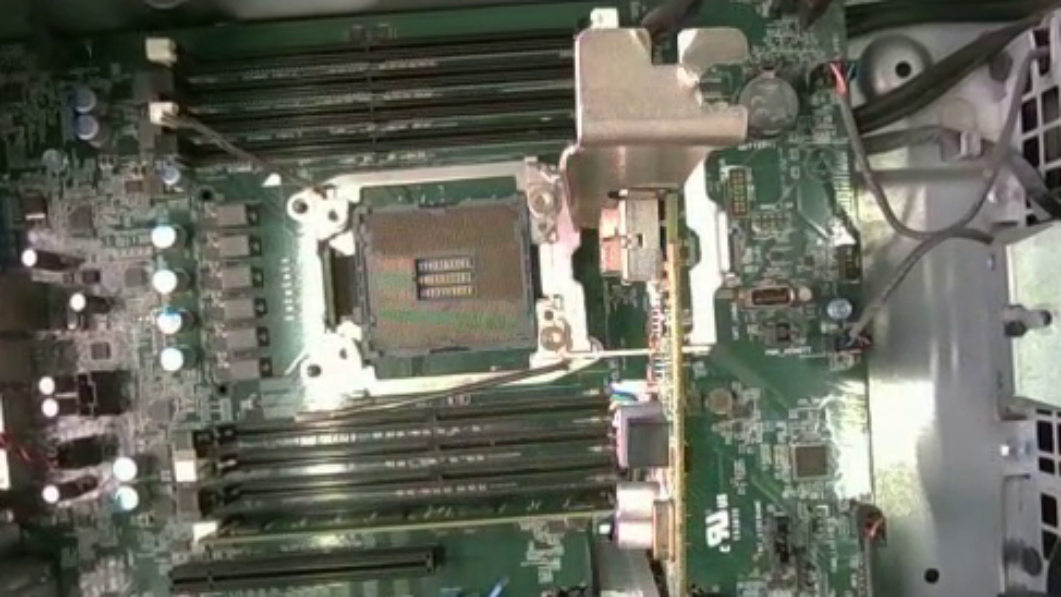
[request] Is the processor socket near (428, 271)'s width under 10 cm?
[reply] Yes.
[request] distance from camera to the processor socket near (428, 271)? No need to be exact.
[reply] 0.29 m.
